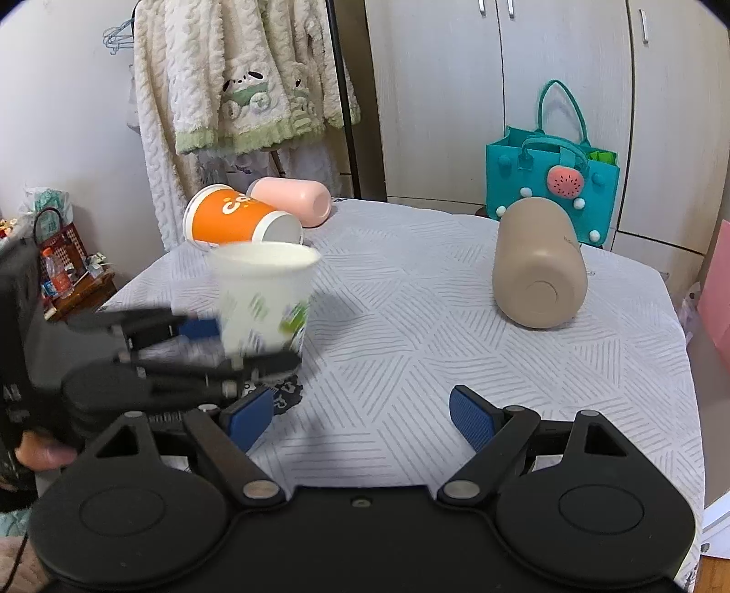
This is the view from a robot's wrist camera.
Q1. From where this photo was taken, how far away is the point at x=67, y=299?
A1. about 30.3 inches

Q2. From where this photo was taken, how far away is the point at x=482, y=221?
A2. about 15.1 inches

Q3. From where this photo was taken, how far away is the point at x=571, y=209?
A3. about 23.4 inches

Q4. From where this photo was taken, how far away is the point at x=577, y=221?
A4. about 23.8 inches

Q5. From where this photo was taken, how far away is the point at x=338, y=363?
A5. about 9.2 inches

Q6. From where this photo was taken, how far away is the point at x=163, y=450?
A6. about 3.1 inches

